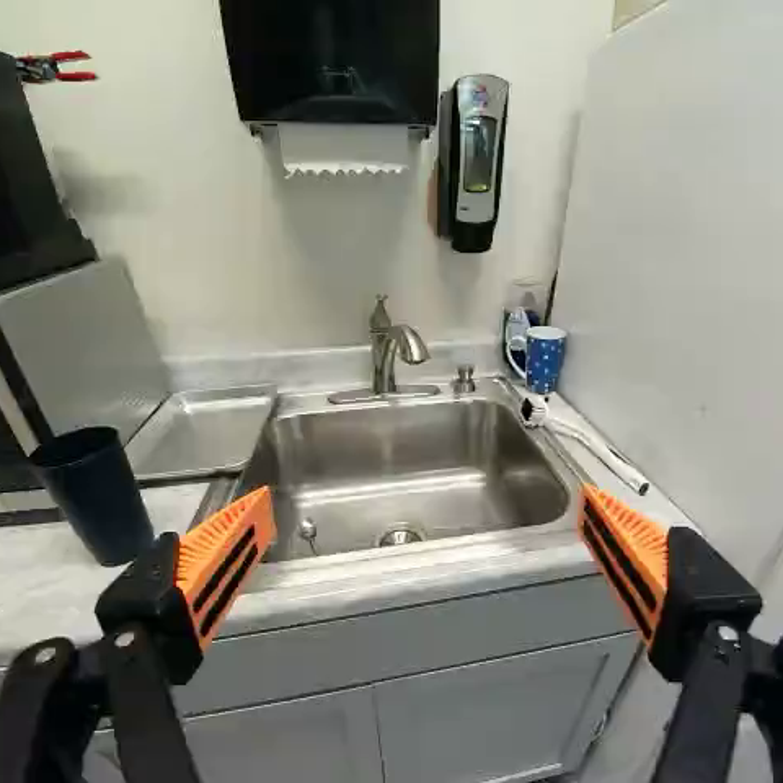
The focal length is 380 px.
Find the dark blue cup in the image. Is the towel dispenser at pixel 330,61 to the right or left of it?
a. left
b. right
b. right
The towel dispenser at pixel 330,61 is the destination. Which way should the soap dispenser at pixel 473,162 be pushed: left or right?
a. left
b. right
a. left
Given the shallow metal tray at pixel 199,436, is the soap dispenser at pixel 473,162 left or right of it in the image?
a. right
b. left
a. right
